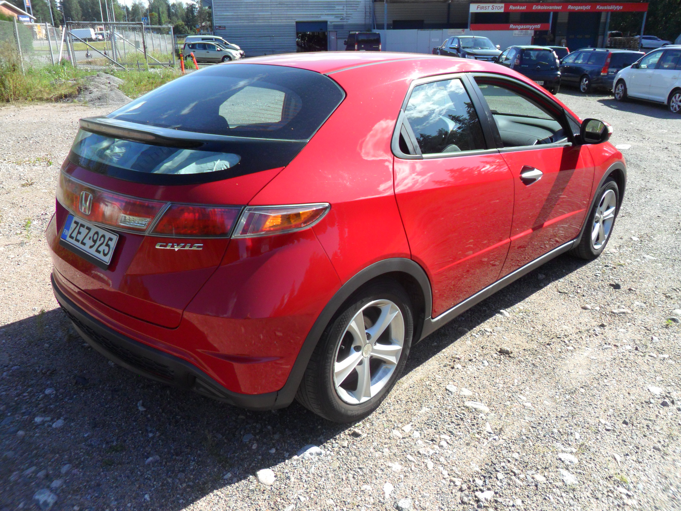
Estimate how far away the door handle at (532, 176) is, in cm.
289.3
